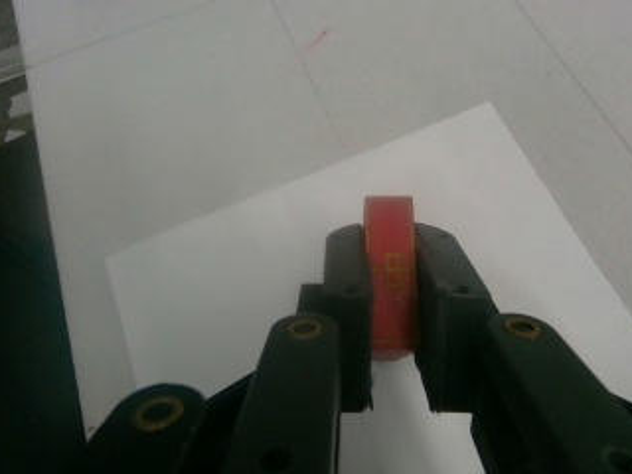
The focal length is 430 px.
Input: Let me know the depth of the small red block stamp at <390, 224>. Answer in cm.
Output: The estimated depth of the small red block stamp at <390, 224> from the camera is 9.5cm.
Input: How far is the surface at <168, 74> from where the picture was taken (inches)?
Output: Along the camera's viewing axis, the surface at <168, 74> is 7.0in out.
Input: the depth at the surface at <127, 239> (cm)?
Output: The surface at <127, 239> appears at a camera distance of 15.4cm.
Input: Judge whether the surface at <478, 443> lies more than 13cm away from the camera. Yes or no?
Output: No
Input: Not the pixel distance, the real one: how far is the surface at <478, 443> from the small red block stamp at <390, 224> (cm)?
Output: The estimated distance from the small red block stamp at <390, 224> to the surface at <478, 443> is 4.6cm.
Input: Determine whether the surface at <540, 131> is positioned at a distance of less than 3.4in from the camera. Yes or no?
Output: No
